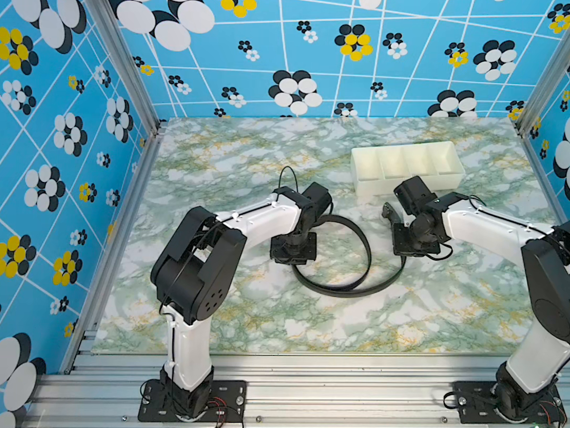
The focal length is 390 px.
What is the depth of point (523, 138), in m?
1.256
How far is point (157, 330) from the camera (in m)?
0.846
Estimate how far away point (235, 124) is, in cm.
123.4
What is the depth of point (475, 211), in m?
0.635
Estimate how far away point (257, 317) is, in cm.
85.8
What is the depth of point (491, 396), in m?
0.750
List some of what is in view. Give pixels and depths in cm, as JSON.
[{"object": "aluminium front rail frame", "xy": [339, 390], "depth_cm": 79.6}]
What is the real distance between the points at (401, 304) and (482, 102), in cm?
68.3
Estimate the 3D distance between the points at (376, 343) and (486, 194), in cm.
50.8
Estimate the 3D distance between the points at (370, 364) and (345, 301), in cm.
13.6
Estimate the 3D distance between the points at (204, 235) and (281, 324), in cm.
39.7
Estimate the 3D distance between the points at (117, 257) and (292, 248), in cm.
48.0
